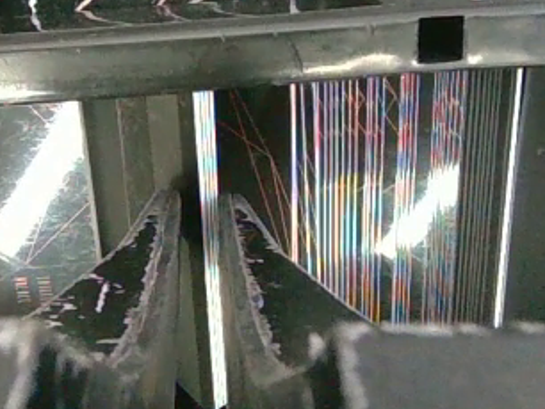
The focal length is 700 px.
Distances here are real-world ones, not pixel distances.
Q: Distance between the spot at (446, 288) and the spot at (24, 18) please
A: 124 millimetres
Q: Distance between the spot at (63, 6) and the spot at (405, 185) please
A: 95 millimetres
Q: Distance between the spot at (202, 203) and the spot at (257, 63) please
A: 53 millimetres
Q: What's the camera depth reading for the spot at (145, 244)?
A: 112 millimetres
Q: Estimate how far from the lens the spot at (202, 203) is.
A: 150 millimetres
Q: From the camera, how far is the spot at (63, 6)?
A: 168 millimetres
